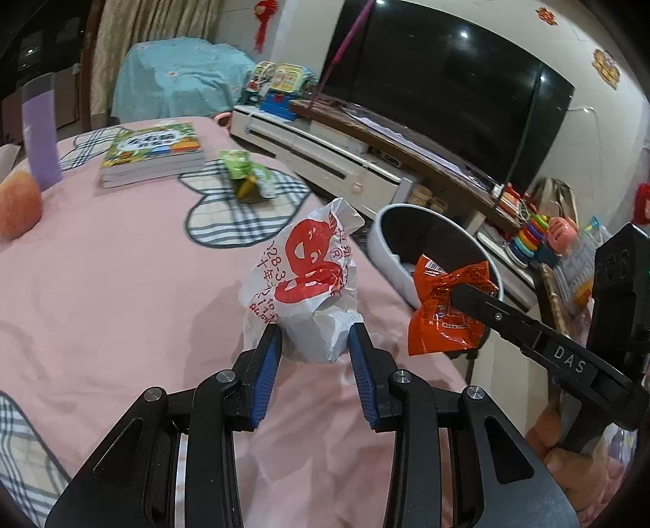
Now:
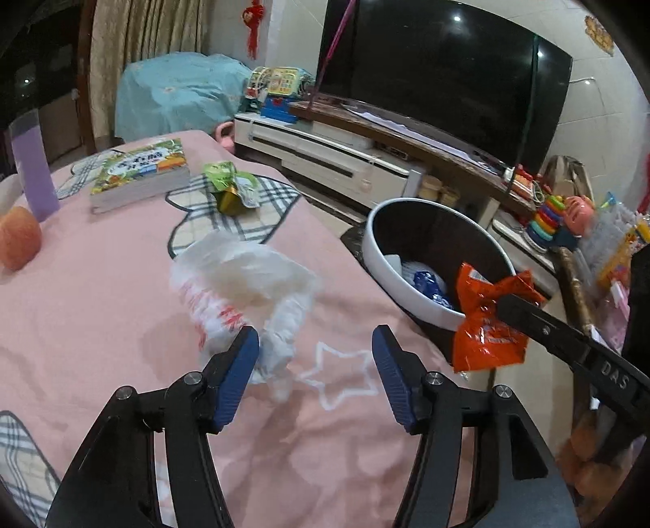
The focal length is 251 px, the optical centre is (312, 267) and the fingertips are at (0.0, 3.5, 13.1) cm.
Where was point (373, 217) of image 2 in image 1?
[381, 219]
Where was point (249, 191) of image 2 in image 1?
[263, 182]
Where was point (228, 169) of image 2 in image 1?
[245, 158]
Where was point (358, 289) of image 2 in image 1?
[370, 283]
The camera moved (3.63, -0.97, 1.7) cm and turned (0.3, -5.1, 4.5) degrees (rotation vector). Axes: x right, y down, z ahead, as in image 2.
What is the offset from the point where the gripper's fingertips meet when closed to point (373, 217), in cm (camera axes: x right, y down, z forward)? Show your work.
Match in image 1: (381, 219)
Lens distortion: small
Corrected for the turn = (381, 219) rotated by (-0.3, 5.1, -4.5) degrees = (401, 213)
Parallax in x = 401 − 373 = 28 px
Pixels from centre = 401 − 312 = 89 px
Depth = (focal length × move right − pixels from centre × move ahead) ÷ parallax = (251 × 3.63 − 89 × 1.7) ÷ 28 = (911.13 − 151.3) ÷ 28 = 759.83 ÷ 28 = 27.1 cm
Right of the camera ≈ 6.8 cm
Down from the camera ≈ -5.5 cm
Offset = (right, down, depth) − fingertips = (6.8, -5.5, 27.1) − (0.0, 3.5, 13.1) = (6.8, -9.0, 14.0) cm
Would the fingertips close on that exact spot? no
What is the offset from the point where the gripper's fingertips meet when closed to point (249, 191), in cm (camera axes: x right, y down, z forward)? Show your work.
Match in image 1: (263, 182)
Lens distortion: small
Corrected for the turn = (263, 182) rotated by (-0.3, 5.1, -4.5) degrees = (280, 188)
Parallax in x = 280 − 249 = 31 px
Pixels from centre = 280 − 312 = -32 px
Depth = (focal length × move right − pixels from centre × move ahead) ÷ parallax = (251 × 3.63 − (-32) × 1.7) ÷ 31 = (911.13 − (-54.4)) ÷ 31 = 965.53 ÷ 31 = 31.1 cm
Right of the camera ≈ -8.3 cm
Down from the camera ≈ -9.9 cm
Offset = (right, down, depth) − fingertips = (-8.3, -9.9, 31.1) − (0.0, 3.5, 13.1) = (-8.3, -13.4, 18.0) cm
Would the fingertips close on that exact spot? no
